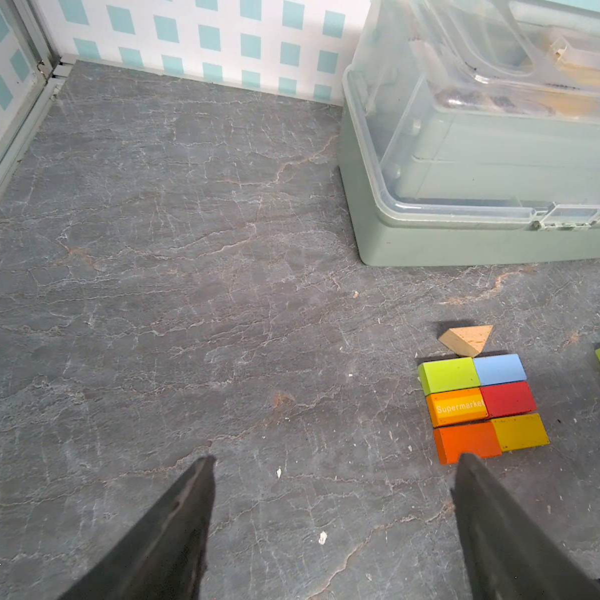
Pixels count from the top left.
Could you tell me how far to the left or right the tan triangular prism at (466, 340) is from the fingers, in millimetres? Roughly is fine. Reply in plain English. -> The lateral move that lines the hand up with the tan triangular prism at (466, 340) is 146 millimeters right.
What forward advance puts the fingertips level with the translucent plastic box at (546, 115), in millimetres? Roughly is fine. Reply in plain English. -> The axial distance from the jaws to the translucent plastic box at (546, 115) is 241 millimeters.
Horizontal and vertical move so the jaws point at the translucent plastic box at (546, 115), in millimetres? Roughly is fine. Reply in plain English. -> Relative to where the gripper currently aims, the translucent plastic box at (546, 115) lies 175 millimeters right and 84 millimeters up.
